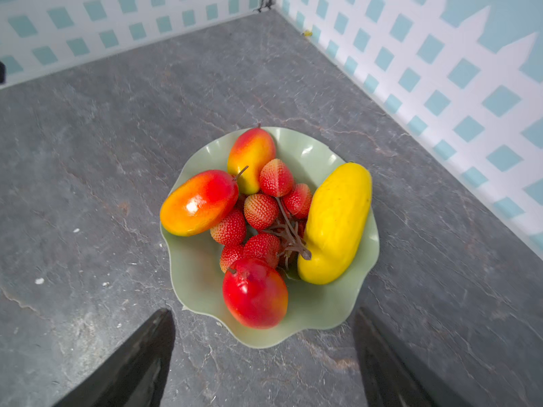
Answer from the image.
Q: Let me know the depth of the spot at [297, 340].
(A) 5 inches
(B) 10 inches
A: (B)
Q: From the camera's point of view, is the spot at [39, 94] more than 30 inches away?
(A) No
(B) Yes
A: (A)
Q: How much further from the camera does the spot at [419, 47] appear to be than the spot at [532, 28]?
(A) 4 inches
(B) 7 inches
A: (A)
